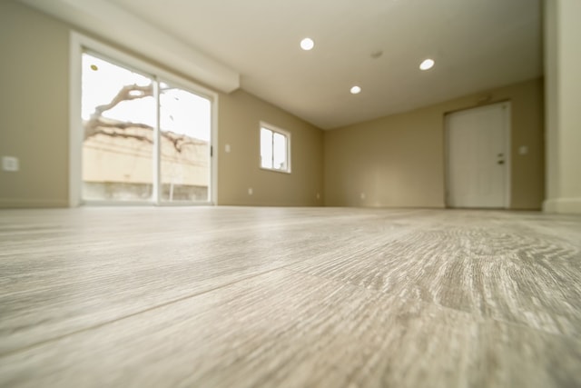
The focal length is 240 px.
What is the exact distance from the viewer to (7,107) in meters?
2.08

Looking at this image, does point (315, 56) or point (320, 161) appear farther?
point (320, 161)

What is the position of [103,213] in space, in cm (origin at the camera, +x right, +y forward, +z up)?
(-109, 140, -12)

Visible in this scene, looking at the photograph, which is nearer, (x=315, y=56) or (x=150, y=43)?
(x=150, y=43)

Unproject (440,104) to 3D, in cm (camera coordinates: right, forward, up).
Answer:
(290, 466, 174)

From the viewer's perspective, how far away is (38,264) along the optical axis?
0.25 m

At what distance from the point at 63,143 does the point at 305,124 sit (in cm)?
437

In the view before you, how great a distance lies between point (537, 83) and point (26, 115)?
261 inches

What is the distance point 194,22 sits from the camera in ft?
8.73

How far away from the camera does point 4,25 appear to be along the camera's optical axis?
2.08m

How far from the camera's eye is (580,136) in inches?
60.8

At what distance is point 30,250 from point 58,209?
85.5 inches

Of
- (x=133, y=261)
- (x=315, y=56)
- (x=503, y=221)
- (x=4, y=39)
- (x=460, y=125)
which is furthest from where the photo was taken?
(x=460, y=125)

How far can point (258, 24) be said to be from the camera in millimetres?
2691

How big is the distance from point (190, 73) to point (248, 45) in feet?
3.00

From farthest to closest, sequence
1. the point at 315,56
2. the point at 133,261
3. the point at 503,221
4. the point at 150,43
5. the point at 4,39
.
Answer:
the point at 315,56, the point at 150,43, the point at 4,39, the point at 503,221, the point at 133,261

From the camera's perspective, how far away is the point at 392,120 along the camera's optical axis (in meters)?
5.23

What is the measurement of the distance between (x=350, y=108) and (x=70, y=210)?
15.3 ft

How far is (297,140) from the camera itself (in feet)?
17.9

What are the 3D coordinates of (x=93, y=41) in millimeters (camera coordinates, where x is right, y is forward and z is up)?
(-2096, 2561, 1619)

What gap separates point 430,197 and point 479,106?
1805mm

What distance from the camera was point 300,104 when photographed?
15.6ft

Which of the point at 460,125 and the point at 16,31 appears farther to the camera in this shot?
the point at 460,125
